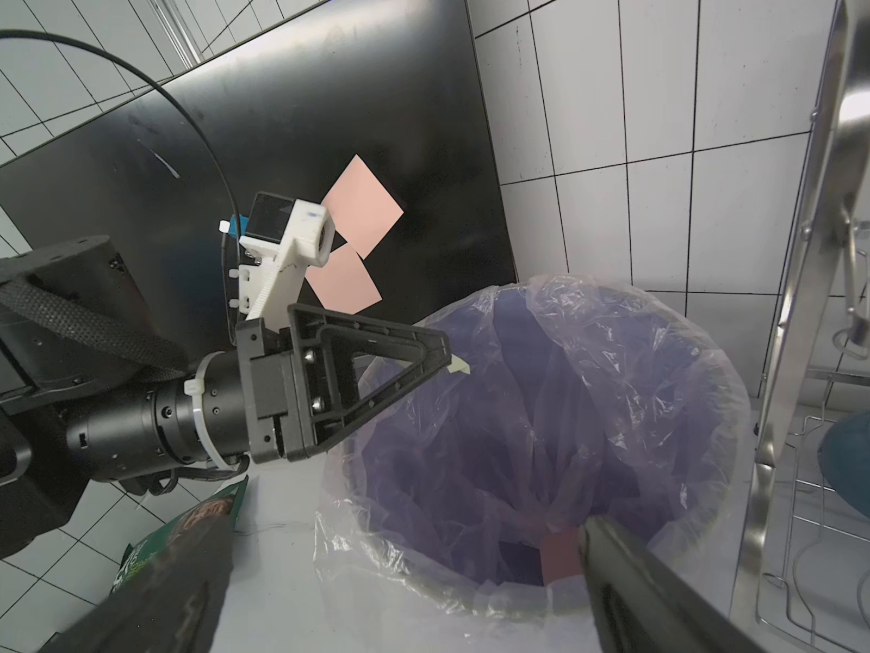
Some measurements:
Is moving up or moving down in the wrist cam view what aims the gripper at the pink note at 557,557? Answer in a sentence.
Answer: Move down in the image.
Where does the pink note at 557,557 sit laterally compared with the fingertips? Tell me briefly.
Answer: 140 mm to the right, roughly.
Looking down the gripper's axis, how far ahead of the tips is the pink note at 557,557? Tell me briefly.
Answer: 157 mm.
